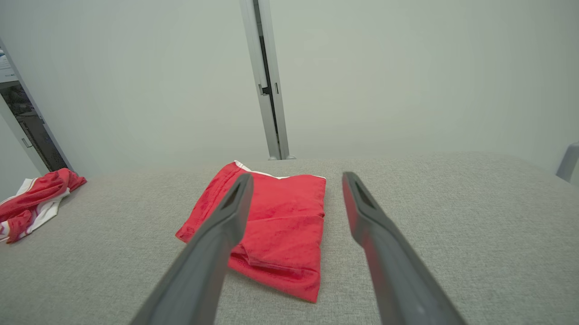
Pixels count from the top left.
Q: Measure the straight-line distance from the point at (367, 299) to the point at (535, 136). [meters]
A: Approximately 0.872 m.
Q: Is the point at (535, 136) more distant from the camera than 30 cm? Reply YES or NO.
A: YES
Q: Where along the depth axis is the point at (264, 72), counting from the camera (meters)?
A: About 0.718 m.
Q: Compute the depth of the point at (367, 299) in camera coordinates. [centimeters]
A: I'd estimate 20.5 cm.
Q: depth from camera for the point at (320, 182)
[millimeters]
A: It's 333 mm away.
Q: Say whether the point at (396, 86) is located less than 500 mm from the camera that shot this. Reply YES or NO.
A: NO
